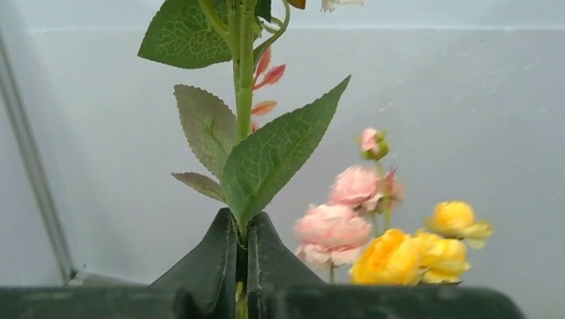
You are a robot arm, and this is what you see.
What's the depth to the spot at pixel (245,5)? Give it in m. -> About 0.122 metres.
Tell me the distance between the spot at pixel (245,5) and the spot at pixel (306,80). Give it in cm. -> About 55.8 centimetres.
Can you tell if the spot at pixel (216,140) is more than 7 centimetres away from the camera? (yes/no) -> Yes.
